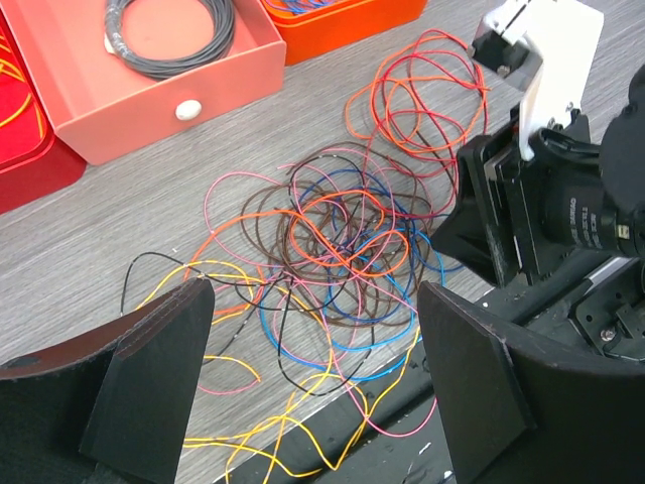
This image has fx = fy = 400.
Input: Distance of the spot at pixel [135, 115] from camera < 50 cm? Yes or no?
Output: Yes
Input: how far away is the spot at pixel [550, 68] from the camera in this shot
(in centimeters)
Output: Approx. 19.1 cm
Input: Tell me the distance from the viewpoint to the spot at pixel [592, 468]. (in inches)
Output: Approx. 2.4 in
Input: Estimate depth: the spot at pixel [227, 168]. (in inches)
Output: Approx. 13.8 in
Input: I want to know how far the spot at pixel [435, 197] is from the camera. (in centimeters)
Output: Approx. 37.2 cm
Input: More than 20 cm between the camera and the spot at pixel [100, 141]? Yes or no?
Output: Yes
